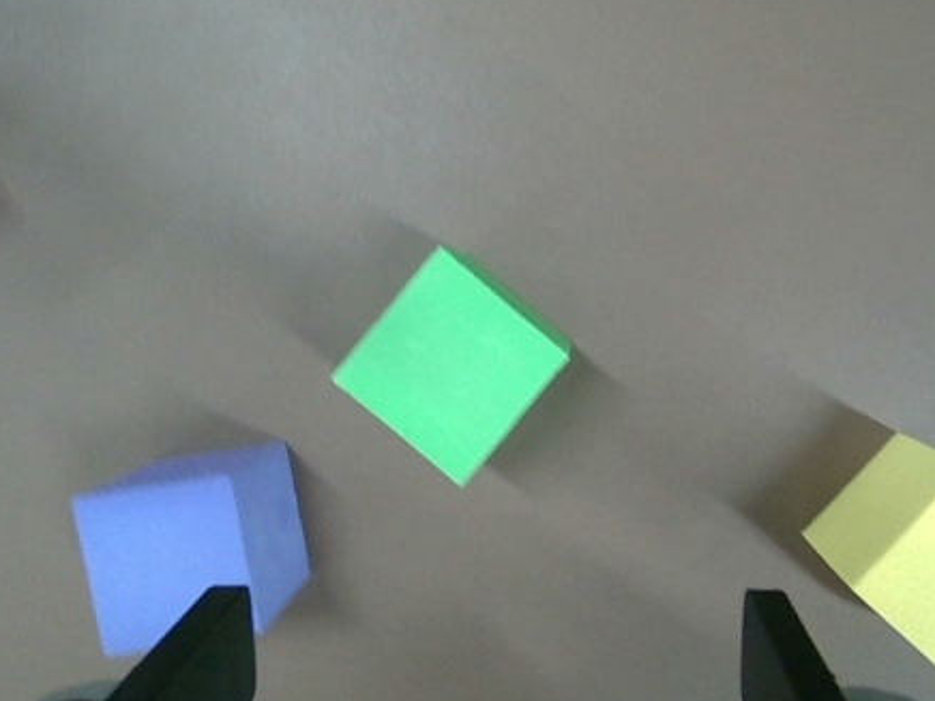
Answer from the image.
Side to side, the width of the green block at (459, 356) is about 6.1 cm.
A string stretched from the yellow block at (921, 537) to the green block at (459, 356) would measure 17.4 cm.
